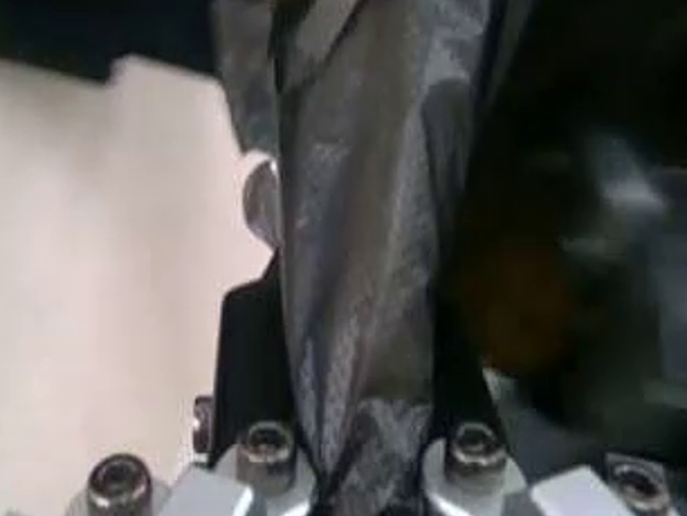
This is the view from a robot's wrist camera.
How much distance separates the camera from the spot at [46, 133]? approx. 0.383 m
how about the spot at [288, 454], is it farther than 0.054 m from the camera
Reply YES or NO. YES
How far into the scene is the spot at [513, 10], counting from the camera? approx. 0.098 m
